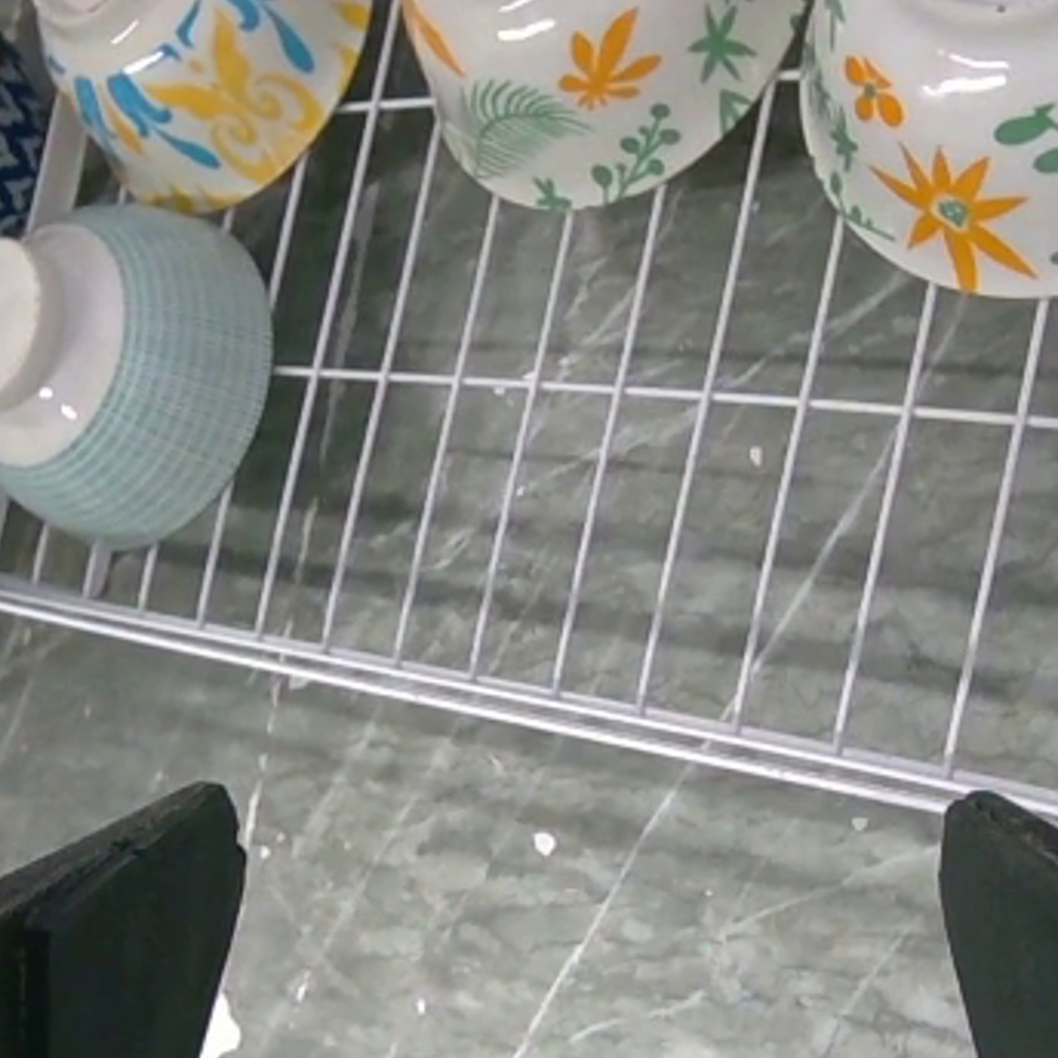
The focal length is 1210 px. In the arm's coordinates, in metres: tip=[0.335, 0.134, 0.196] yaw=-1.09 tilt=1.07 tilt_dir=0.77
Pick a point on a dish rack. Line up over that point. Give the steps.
Dish rack: at (758, 502)
Spot straight below the gripper: (955, 806)
Offset right in the picture ≈ -0.054 m
Offset up in the picture ≈ 0.085 m
Picture right, in the arm's axes = (cos(yaw), sin(yaw)) = (cos(-1.09), sin(-1.09)) = (0.462, -0.887)
Picture up, in the arm's axes = (-sin(yaw), cos(yaw)) = (0.887, 0.462)
Move = offset right × picture right + offset up × picture up = -0.054 × (0.462, -0.887) + 0.085 × (0.887, 0.462) = (0.050, 0.087) m
Target = tip + move = (0.335, 0.134) + (0.050, 0.087) = (0.385, 0.221) m
Distance to move = √(0.050² + 0.087²) = 0.100 m
Lined up to begin with (within 0.02 m)? 0.100 ≥ 0.02, so no
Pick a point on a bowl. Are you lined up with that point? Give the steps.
Bowl: at (588, 63)
Spot straight below the gripper: (955, 806)
Offset right in the picture ≈ -0.063 m
Offset up in the picture ≈ 0.176 m
Picture right, in the arm's axes = (cos(yaw), sin(yaw)) = (cos(-1.09), sin(-1.09)) = (0.462, -0.887)
Picture up, in the arm's axes = (-sin(yaw), cos(yaw)) = (0.887, 0.462)
Move = offset right × picture right + offset up × picture up = -0.063 × (0.462, -0.887) + 0.176 × (0.887, 0.462) = (0.127, 0.137) m
Target = tip + move = (0.335, 0.134) + (0.127, 0.137) = (0.462, 0.271) m
Distance to move = √(0.127² + 0.137²) = 0.187 m
Lined up (within 0.02 m)? 0.187 ≥ 0.02, so no
